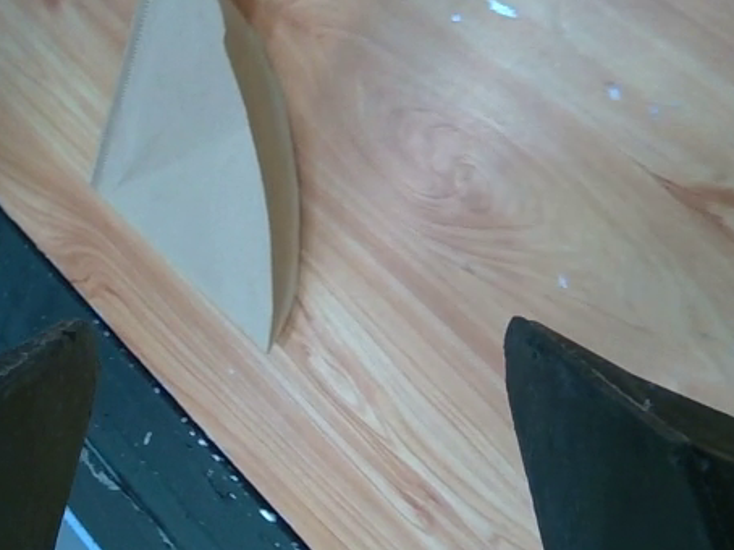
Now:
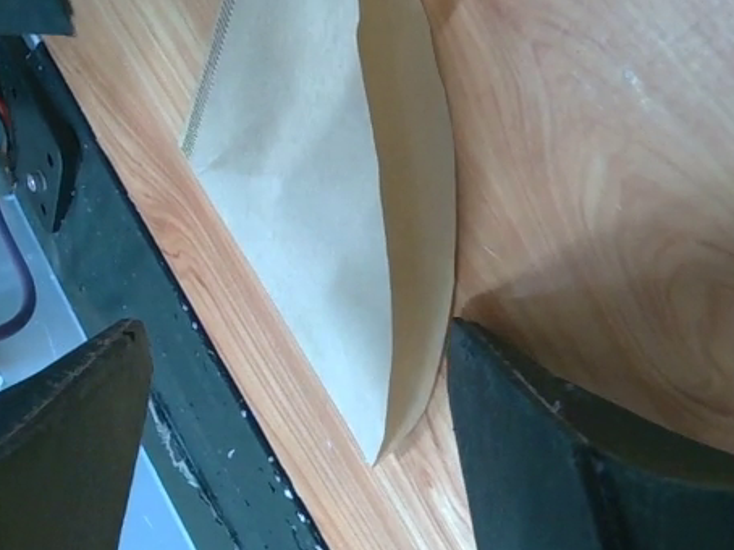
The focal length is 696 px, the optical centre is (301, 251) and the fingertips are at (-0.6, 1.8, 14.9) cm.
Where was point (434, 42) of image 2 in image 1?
[264, 50]
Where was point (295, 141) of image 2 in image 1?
[187, 131]
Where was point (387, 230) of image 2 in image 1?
[260, 162]
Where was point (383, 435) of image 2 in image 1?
[270, 331]
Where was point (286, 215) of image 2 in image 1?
[186, 184]
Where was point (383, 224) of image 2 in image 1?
[257, 159]
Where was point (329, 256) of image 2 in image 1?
[221, 202]
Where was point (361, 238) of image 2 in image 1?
[242, 169]
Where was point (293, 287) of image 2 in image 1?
[196, 245]
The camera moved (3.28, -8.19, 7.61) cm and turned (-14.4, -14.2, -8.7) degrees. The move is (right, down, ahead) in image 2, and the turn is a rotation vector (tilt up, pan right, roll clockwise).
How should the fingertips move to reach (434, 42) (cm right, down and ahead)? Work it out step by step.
In image 1: (264, 50)
Lens distortion: small
Without the rotation = (264, 50) rotated by (14.4, 14.2, 8.7) degrees = (495, -157)
Shift in y = -157 - 42 = -199 px
Pixels from centre = -157 - 251 = -408 px
Depth = (focal length * move down - pixels from centre * move ahead) / shift = (696 * (-8.19) - (-408) * 7.61) / (-199) = (-5700.24 - (-3104.88)) / (-199) = -2595.36 / (-199) = 13.0 cm
Right of the camera = (x - centre x) * depth / focal length = (434 - 301) * 13.0 / 696 = 2.5 cm
Down from the camera = (y - centre y) * depth / focal length = (42 - 251) * 13.0 / 696 = -3.9 cm
Offset = (right, down, depth) - fingertips = (2.5, -3.9, 13.0) - (-0.6, 1.8, 14.9) = (3.1, -5.7, -1.9) cm
Would closing now pinch that exact spot? no
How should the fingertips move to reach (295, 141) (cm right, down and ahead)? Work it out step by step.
In image 1: (187, 131)
Lens distortion: small
Without the rotation = (187, 131) rotated by (14.4, 14.2, 8.7) degrees = (394, -64)
Shift in y = -64 - 141 = -205 px
Pixels from centre = -64 - 251 = -315 px
Depth = (focal length * move down - pixels from centre * move ahead) / shift = (696 * (-8.19) - (-315) * 7.61) / (-205) = (-5700.24 - (-2397.15)) / (-205) = -3303.09 / (-205) = 16.1 cm
Right of the camera = (x - centre x) * depth / focal length = (295 - 301) * 16.1 / 696 = -0.1 cm
Down from the camera = (y - centre y) * depth / focal length = (141 - 251) * 16.1 / 696 = -2.5 cm
Offset = (right, down, depth) - fingertips = (-0.1, -2.5, 16.1) - (-0.6, 1.8, 14.9) = (0.5, -4.3, 1.2) cm
Would closing now pinch that exact spot? no
